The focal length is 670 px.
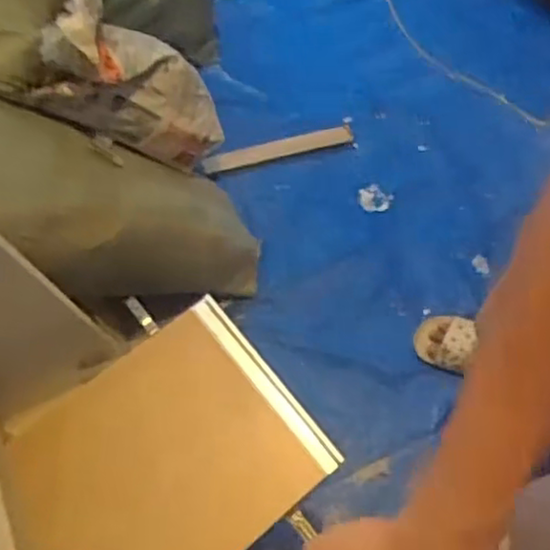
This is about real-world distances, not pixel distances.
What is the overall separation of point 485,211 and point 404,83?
1.281ft

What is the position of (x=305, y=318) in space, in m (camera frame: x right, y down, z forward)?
(0.065, 0.091, 1.439)

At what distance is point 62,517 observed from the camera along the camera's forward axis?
3.134 feet

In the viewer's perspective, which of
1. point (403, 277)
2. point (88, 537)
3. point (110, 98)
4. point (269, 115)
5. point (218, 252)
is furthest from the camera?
point (269, 115)

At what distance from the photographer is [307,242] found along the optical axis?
58.62 inches

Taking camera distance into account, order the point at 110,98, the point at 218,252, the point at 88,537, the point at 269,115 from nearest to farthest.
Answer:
1. the point at 88,537
2. the point at 110,98
3. the point at 218,252
4. the point at 269,115

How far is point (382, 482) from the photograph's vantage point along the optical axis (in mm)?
1291

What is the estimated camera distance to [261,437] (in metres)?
1.050

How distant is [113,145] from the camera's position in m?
1.207

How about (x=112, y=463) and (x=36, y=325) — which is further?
(x=36, y=325)

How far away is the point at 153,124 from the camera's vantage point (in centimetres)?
121.2

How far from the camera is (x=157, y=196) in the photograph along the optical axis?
1.212m

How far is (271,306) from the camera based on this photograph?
4.734ft

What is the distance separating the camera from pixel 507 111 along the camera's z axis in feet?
5.200

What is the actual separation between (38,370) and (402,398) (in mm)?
694

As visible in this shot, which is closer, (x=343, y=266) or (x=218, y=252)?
(x=218, y=252)

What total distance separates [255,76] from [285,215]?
15.76 inches

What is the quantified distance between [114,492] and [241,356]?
10.09 inches

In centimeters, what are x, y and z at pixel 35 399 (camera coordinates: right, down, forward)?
(-43.8, 22.6, 127.8)

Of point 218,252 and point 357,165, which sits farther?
point 357,165

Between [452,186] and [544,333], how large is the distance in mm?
1251

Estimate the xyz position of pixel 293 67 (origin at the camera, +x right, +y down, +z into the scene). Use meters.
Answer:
(0.047, -0.526, 1.658)

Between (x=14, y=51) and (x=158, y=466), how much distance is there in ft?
2.100
